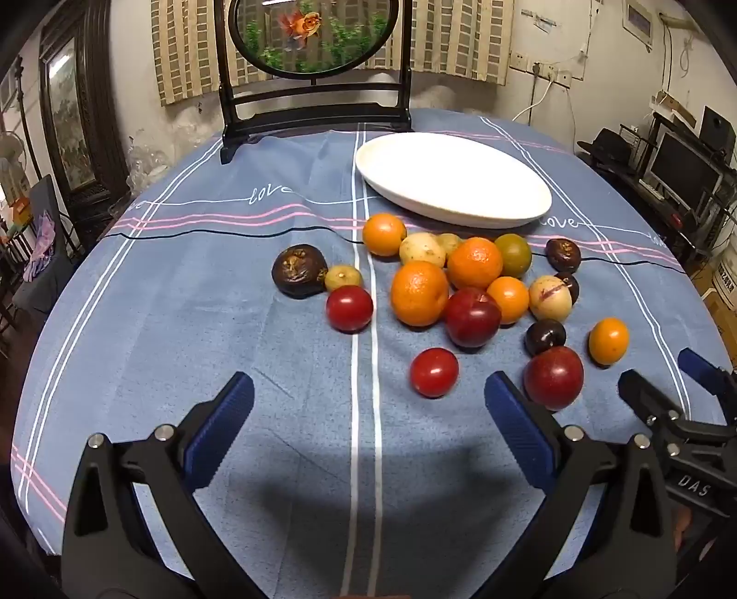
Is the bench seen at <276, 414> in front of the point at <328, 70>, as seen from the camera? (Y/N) Y
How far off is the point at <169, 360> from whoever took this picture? Relative to the camera, the point at <169, 360> sits at a depth of 17.1 centimeters.
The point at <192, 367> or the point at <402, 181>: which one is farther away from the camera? Of the point at <192, 367> and the point at <402, 181>, the more remote from the camera is the point at <402, 181>.
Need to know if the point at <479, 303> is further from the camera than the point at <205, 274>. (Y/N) N
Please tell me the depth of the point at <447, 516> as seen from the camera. The range from the camera to the point at <447, 516> is 11.2 centimeters.
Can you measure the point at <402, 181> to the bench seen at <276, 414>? The direct distance between the point at <402, 181> and the bench seen at <276, 414> works out to 29.5 centimeters.
